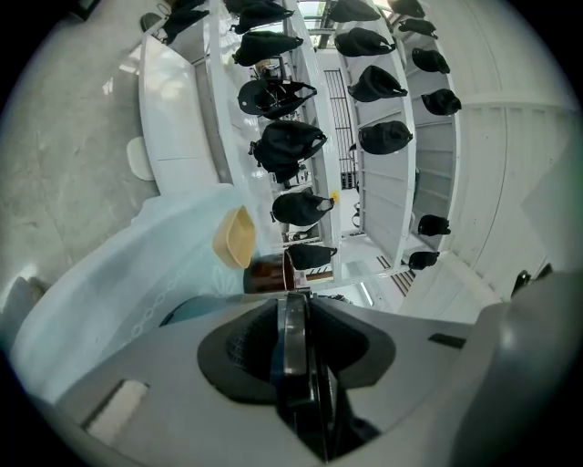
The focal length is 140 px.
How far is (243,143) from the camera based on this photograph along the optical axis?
0.568m

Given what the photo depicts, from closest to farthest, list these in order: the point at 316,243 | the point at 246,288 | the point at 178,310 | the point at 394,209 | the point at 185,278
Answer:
the point at 178,310 < the point at 185,278 < the point at 246,288 < the point at 394,209 < the point at 316,243

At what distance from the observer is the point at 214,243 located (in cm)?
26.7

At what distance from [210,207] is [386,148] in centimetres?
62.6

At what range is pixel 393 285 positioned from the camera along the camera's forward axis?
324.2 cm

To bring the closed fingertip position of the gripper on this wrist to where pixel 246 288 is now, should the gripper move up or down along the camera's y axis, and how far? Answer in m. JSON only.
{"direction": "down", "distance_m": 0.112}

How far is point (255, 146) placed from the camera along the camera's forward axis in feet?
1.517

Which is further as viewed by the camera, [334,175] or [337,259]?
[337,259]

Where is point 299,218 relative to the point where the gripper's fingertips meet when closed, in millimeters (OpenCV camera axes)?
(13, -103, 440)

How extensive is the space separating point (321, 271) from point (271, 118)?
4322 millimetres

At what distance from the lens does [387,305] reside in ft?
9.753

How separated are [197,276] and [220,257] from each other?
8.1cm

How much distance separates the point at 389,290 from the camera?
3190mm

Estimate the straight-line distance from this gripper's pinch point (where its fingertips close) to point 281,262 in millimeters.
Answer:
269

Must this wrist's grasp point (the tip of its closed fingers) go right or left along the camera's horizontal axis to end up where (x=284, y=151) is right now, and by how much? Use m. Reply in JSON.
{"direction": "left", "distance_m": 0.041}

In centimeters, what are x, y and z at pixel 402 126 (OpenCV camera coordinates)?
(44.2, -42.8, 39.3)

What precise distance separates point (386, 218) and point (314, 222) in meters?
0.607

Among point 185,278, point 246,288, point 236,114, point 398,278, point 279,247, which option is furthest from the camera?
point 398,278

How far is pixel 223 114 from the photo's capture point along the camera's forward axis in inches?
16.40

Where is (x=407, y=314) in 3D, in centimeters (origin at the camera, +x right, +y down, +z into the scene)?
(250.4, 184.8, 223.9)

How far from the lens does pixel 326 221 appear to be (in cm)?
74.2

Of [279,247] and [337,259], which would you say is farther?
[279,247]

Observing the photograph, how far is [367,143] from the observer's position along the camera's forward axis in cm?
45.6

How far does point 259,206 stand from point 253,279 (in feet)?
1.524

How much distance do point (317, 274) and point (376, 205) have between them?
356.4 centimetres

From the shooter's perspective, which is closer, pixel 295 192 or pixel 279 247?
pixel 295 192

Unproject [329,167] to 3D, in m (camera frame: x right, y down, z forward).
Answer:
(0.145, -0.262, 0.531)
